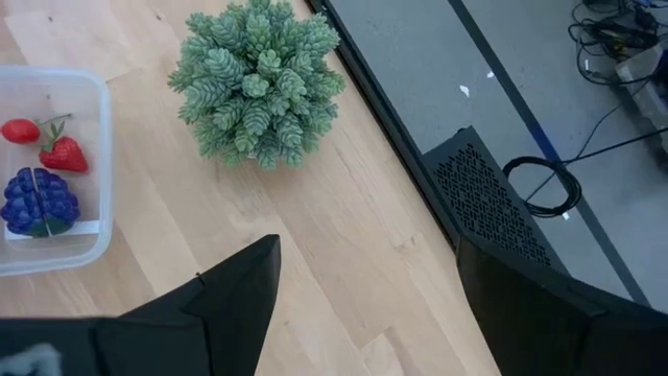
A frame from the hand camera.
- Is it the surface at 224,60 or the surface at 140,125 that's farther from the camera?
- The surface at 140,125
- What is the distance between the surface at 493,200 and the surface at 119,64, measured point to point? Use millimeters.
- 731 millimetres
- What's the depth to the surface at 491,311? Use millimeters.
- 85 millimetres
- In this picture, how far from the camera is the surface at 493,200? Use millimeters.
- 762 millimetres
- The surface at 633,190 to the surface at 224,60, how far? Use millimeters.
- 2088 millimetres
